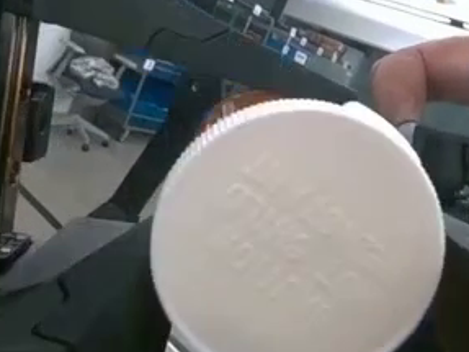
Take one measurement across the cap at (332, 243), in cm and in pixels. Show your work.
True span ≈ 5.0 cm
Edges: (151, 243), (445, 243)
Apparent span = 445 − 151 = 294 px
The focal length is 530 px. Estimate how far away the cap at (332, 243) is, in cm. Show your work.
Distance = focal length × true span ÷ apparent span = 530 × 5.0 ÷ 294 = 9.0 cm
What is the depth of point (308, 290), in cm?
9.1
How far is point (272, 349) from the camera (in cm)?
9.0
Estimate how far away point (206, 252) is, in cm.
8.9
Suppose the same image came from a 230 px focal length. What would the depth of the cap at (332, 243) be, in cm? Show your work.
Distance = focal length × true span ÷ apparent span = 230 × 5.0 ÷ 294 = 3.9 cm
